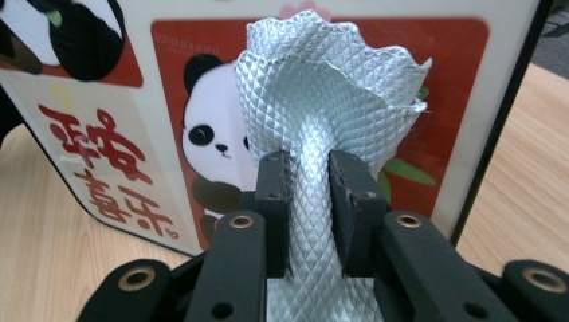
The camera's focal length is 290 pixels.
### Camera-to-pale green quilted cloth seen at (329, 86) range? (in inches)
3.6 inches

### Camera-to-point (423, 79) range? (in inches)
3.3 inches

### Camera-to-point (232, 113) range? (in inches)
5.2 inches

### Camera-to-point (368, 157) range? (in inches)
3.8 inches

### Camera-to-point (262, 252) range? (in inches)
2.4 inches

